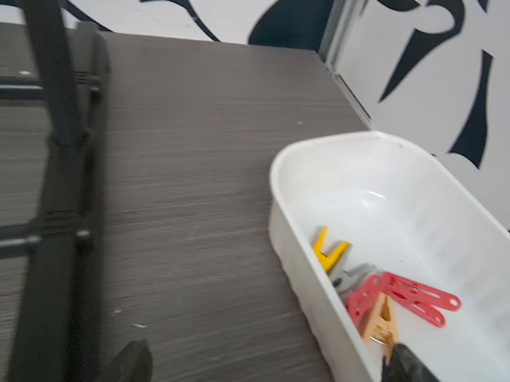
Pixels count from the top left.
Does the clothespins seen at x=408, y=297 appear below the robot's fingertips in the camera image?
no
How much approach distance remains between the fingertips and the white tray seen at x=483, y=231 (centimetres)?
16 cm
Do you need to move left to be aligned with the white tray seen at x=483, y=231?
no
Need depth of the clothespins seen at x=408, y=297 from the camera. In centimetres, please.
25 cm
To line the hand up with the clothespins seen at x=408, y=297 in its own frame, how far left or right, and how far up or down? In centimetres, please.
right: 10 cm, down: 11 cm
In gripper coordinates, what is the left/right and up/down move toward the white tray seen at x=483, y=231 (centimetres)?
right: 17 cm, down: 7 cm
